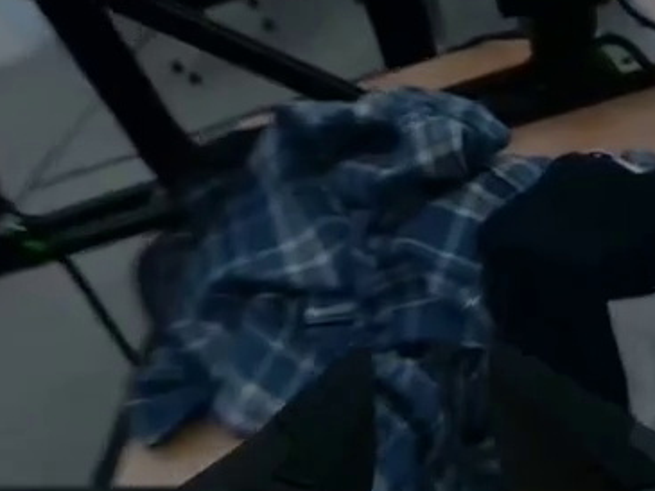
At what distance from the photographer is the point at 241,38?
0.487m

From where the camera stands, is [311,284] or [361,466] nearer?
[361,466]

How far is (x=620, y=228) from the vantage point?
237 millimetres

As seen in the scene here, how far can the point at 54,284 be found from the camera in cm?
217.2

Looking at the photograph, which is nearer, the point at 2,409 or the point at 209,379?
the point at 209,379

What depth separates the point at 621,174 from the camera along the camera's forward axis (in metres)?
0.257

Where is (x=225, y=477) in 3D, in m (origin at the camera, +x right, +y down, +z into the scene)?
(-0.011, 0.024, 0.061)

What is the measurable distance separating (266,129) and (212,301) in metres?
0.113

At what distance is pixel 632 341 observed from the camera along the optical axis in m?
0.219

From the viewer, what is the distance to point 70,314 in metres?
1.986

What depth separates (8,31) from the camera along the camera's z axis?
4.116 metres

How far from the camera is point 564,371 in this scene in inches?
9.28

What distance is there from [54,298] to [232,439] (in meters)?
1.953

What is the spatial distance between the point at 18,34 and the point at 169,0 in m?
4.315

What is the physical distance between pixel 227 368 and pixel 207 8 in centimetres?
70.9

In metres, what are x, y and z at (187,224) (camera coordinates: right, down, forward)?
(-0.092, -0.013, 0.398)

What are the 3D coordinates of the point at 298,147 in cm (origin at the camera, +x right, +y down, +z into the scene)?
(-1.6, -5.6, 34.3)

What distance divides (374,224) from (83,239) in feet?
1.392

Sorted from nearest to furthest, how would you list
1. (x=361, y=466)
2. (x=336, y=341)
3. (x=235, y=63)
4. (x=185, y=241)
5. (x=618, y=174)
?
(x=361, y=466)
(x=618, y=174)
(x=336, y=341)
(x=185, y=241)
(x=235, y=63)

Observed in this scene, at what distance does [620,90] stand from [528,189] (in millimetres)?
269

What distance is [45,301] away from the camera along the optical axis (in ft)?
6.887

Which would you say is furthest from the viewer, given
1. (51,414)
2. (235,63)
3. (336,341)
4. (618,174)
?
(51,414)

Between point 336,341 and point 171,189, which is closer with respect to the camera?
point 336,341
